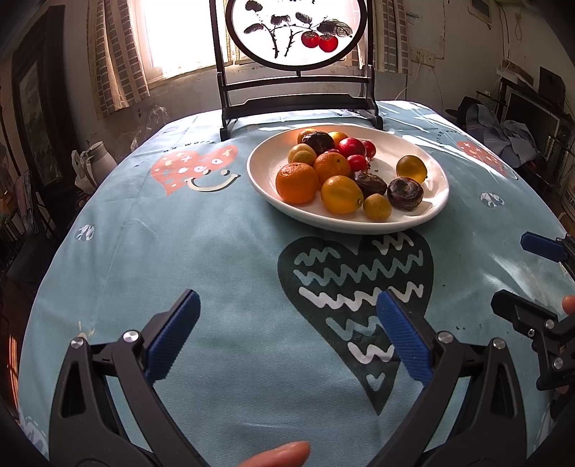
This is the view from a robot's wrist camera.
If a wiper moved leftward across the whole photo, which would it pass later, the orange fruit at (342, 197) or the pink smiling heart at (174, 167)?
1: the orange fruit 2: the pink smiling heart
2
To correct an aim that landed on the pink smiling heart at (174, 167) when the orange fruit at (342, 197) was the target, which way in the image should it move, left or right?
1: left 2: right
2
